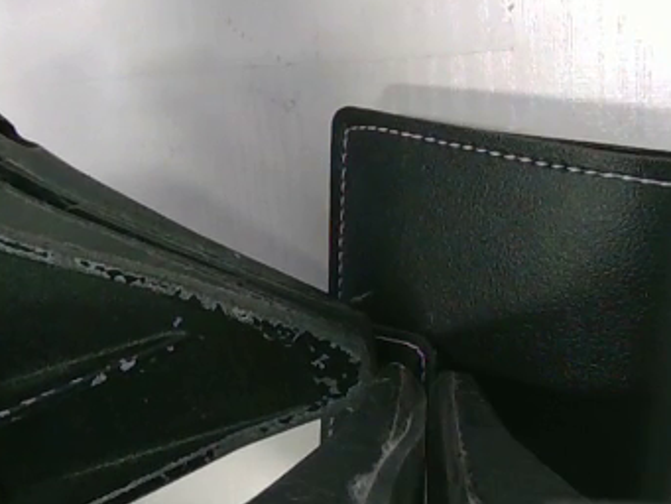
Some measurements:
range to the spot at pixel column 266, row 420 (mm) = 147
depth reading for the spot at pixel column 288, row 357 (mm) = 144
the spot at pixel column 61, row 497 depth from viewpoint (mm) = 143
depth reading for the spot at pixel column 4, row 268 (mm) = 134
